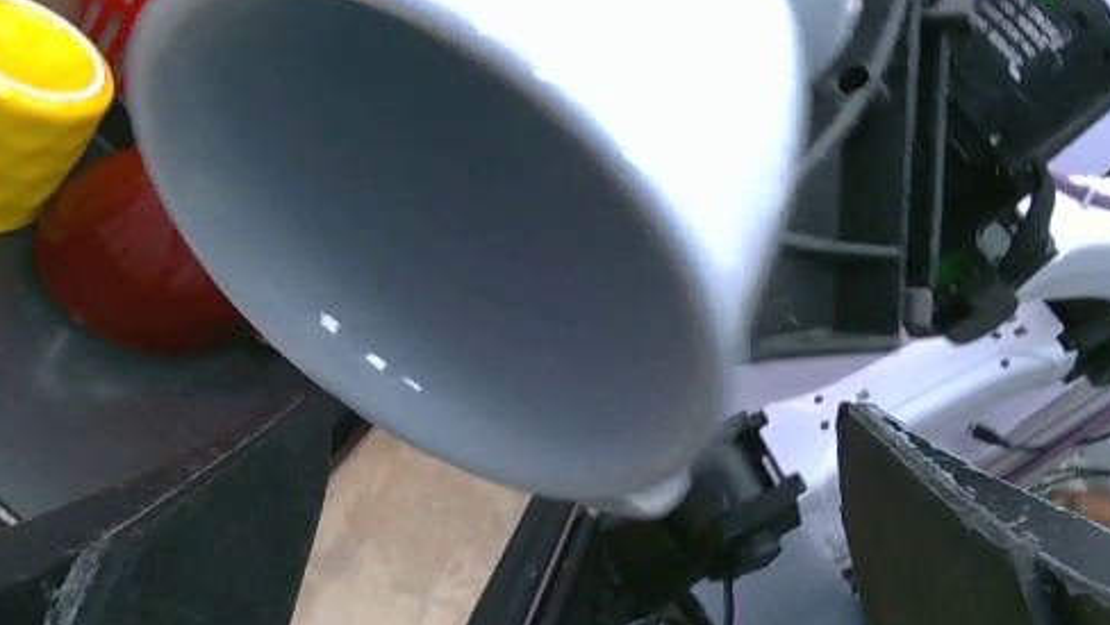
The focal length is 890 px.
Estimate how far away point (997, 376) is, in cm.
52.6
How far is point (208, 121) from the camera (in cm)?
11.5
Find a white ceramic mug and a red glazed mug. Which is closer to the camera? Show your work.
White ceramic mug: at (469, 139), depth ≈ 13.6 cm
Red glazed mug: at (110, 255), depth ≈ 42.8 cm
Comparison: 13.6 < 42.8
Answer: white ceramic mug
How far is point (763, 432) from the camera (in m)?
0.549
